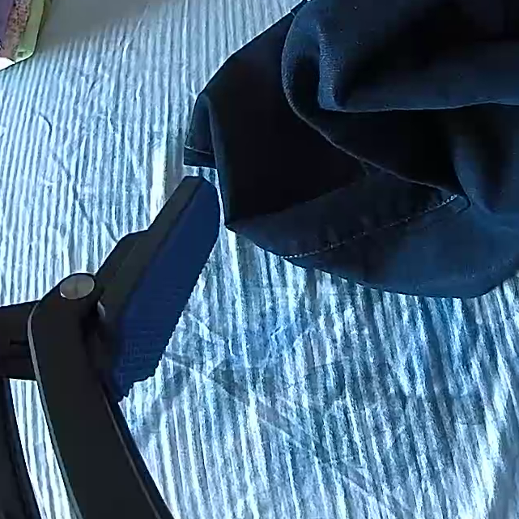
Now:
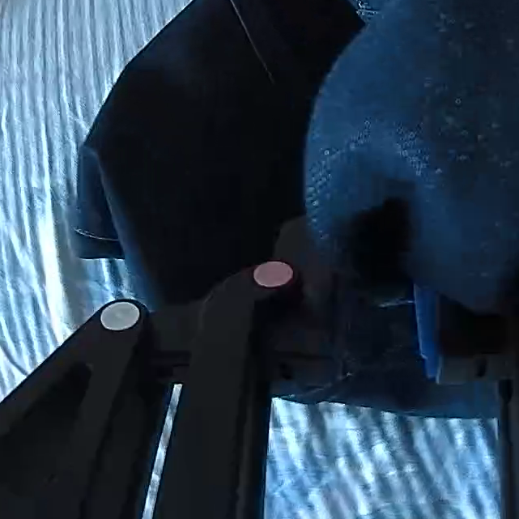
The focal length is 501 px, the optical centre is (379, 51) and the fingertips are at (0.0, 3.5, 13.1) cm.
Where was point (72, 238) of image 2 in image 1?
[178, 159]
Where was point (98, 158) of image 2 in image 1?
[208, 100]
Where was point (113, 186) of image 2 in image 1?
[216, 116]
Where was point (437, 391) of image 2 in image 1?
[390, 266]
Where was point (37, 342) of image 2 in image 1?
[135, 224]
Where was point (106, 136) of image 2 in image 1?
[216, 87]
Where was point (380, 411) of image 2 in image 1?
[354, 283]
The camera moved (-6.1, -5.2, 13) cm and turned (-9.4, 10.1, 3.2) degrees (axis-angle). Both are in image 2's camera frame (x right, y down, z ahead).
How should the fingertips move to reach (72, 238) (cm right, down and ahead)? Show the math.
Same point in image 1: (178, 159)
Lens distortion: too large to triangulate
Depth by eye ≈ 19.0 cm
Right of the camera ≈ -14.4 cm
Down from the camera ≈ 8.7 cm
Offset = (right, down, depth) − fingertips = (-14.4, 8.7, 19.0) − (0.0, 3.5, 13.1) = (-14.4, 5.2, 5.9) cm
Between the fingers? no
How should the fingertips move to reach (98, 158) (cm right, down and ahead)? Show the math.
Same point in image 1: (208, 100)
Lens distortion: too large to triangulate
Depth by eye ≈ 17.0 cm
Right of the camera ≈ -11.0 cm
Down from the camera ≈ 4.2 cm
Offset = (right, down, depth) − fingertips = (-11.0, 4.2, 17.0) − (0.0, 3.5, 13.1) = (-11.0, 0.7, 3.9) cm
Between the fingers? no
